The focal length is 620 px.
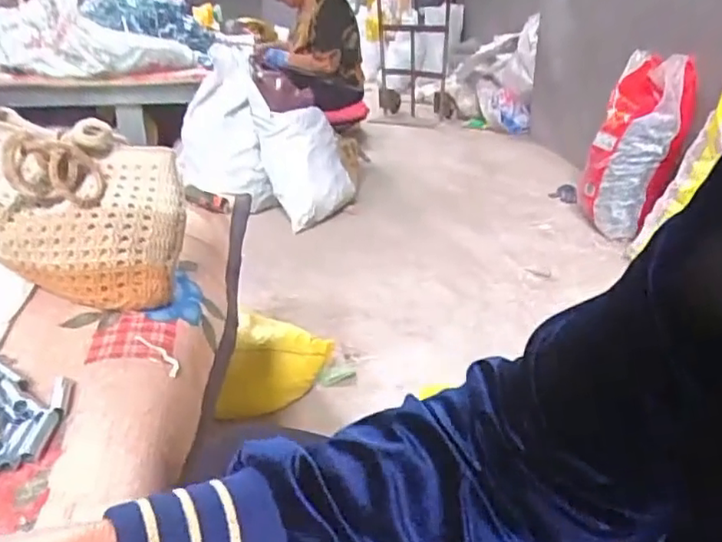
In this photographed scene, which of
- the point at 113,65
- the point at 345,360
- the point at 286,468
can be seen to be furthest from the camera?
the point at 113,65

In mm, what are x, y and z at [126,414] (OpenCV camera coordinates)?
(-172, 106, 460)

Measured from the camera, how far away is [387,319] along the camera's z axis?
1.735 meters

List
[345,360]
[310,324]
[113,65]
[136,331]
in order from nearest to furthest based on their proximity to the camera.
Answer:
[136,331] < [345,360] < [310,324] < [113,65]

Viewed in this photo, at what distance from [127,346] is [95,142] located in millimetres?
208

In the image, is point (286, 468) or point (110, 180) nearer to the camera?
point (286, 468)

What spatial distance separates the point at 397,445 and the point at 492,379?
0.064 m

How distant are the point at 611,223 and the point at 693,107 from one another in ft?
1.780

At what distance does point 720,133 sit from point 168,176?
161.2 centimetres

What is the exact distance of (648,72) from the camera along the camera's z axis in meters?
2.195

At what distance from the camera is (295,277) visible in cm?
190.3

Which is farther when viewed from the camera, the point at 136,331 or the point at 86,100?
the point at 86,100

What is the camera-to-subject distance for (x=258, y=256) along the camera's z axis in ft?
6.229

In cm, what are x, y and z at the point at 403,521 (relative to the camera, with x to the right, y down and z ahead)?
(2.0, 11.7, 28.7)

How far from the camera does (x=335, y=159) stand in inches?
99.98

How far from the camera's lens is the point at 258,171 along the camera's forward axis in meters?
2.302

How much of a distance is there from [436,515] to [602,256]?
6.337ft

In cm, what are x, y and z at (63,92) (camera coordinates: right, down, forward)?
(-107.6, -64.5, 227.3)

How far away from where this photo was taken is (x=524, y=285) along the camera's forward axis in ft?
6.577

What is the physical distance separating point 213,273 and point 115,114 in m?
1.987

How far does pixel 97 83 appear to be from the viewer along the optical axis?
7.511 ft

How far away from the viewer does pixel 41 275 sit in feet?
2.043
